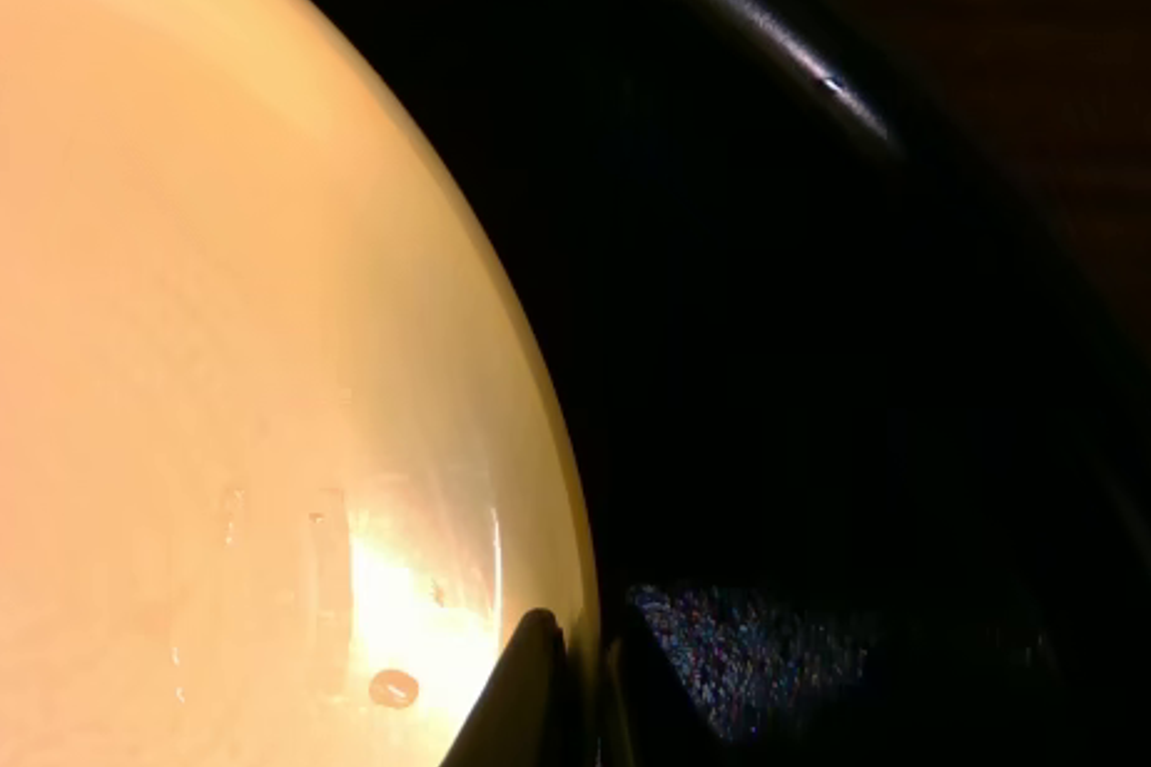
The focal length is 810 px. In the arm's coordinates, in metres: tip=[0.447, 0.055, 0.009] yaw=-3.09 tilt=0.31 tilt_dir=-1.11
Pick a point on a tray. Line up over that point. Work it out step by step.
Tray: at (868, 432)
Going straight down, the gripper lands at: (572, 621)
Offset right in the image ≈ 0.036 m
Offset up in the image ≈ 0.027 m
Image right, in the arm's axes = (cos(yaw), sin(yaw)) = (cos(-3.09), sin(-3.09)) = (-0.999, -0.052)
Image up, in the arm's axes = (-sin(yaw), cos(yaw)) = (0.052, -0.999)
Move = offset right × image right + offset up × image up = 0.036 × (-0.999, -0.052) + 0.027 × (0.052, -0.999) = (-0.035, -0.029) m
New position = tip + move = (0.447, 0.055) + (-0.035, -0.029) = (0.412, 0.026) m
Distance to move = √((-0.035)² + (-0.029)²) = 0.045 m
Lined up before moving (within 0.02 m)? 0.045 ≥ 0.02, so no
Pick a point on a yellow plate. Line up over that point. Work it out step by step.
Yellow plate: at (98, 305)
Going straight down, the gripper lands at: (572, 621)
Offset right in the image ≈ -0.063 m
Offset up in the image ≈ 0.041 m
Image right, in the arm's axes = (cos(yaw), sin(yaw)) = (cos(-3.09), sin(-3.09)) = (-0.999, -0.052)
Image up, in the arm's axes = (-sin(yaw), cos(yaw)) = (0.052, -0.999)
Move = offset right × image right + offset up × image up = -0.063 × (-0.999, -0.052) + 0.041 × (0.052, -0.999) = (0.065, -0.038) m
New position = tip + move = (0.447, 0.055) + (0.065, -0.038) = (0.512, 0.017) m
Distance to move = √(0.065² + (-0.038)²) = 0.075 m
Lined up before moving (within 0.02 m)? 0.075 ≥ 0.02, so no
